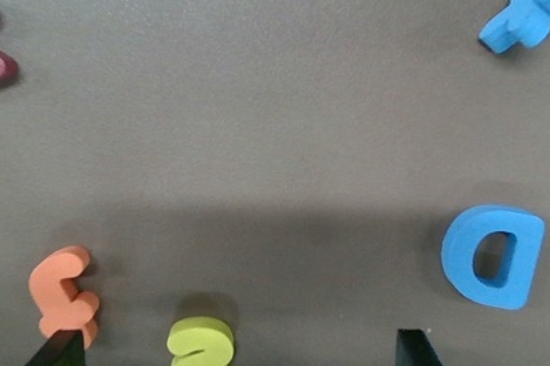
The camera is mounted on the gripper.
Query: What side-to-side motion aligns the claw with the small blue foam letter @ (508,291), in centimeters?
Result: Right: 8.3 cm.
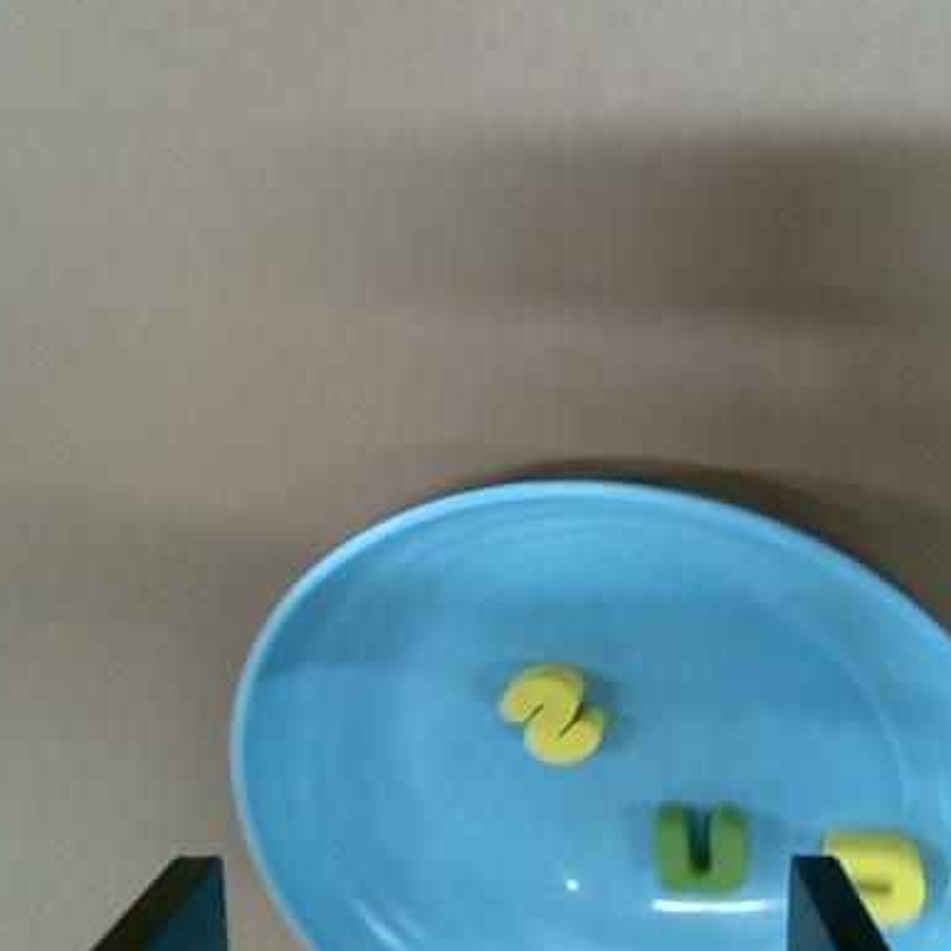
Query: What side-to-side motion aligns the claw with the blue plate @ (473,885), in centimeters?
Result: Left: 1.8 cm.
